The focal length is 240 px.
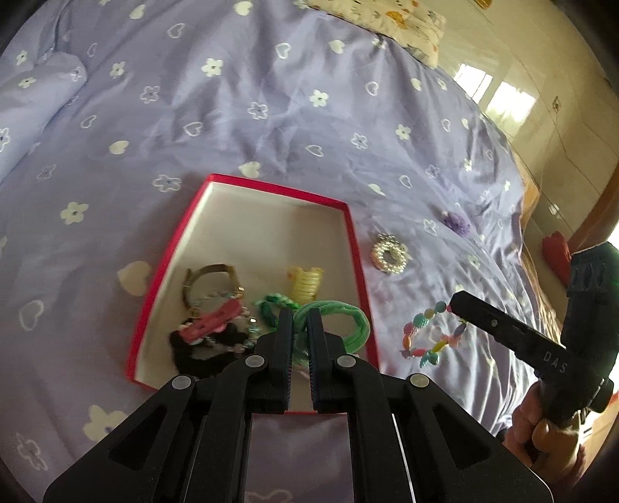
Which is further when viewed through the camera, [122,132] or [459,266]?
[459,266]

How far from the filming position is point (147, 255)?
0.718 ft

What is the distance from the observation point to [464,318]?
0.454ft

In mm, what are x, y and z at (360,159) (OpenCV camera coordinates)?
(138, -212, 490)

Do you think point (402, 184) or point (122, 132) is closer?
point (122, 132)

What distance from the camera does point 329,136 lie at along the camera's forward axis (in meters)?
0.48

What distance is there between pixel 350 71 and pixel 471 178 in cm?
47.4

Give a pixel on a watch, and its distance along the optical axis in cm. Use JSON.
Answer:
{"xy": [211, 284], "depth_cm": 23.2}

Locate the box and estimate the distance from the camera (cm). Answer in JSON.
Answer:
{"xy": [354, 247], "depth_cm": 29.7}

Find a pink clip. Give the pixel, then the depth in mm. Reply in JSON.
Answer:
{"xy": [215, 321], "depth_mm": 183}

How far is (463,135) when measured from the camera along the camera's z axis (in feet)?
1.74

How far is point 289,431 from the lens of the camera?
0.482ft

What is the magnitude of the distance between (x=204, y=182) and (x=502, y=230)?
93.1cm

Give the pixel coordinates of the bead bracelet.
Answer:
(430, 334)

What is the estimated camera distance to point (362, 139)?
20.00 inches

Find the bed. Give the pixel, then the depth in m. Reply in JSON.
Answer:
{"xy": [270, 115], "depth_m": 0.433}

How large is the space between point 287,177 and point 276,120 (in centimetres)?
15.6

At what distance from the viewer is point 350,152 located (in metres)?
0.49

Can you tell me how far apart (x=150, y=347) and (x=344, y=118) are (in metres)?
0.56

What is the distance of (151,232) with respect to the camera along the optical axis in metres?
0.24

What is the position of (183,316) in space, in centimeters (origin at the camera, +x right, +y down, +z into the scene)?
(-10.6, 5.7, 19.9)

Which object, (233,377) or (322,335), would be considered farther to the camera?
(322,335)
